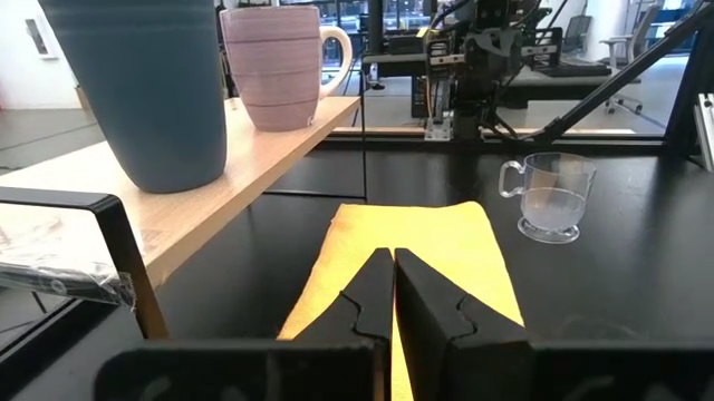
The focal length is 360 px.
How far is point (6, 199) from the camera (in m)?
0.13
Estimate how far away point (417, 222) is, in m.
0.45
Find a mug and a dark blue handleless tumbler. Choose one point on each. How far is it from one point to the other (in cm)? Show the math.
Mug: pixel (559, 173), depth ≈ 39.7 cm
Dark blue handleless tumbler: pixel (140, 43), depth ≈ 16.9 cm
Gap in the image plane ≈ 32.7 cm
Depth gap = 39.7 − 16.9 = 22.8 cm
Distance = √(gap in the image plane² + depth gap²) = √(32.7² + 22.8²) = 39.9 cm
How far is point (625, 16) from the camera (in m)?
3.63
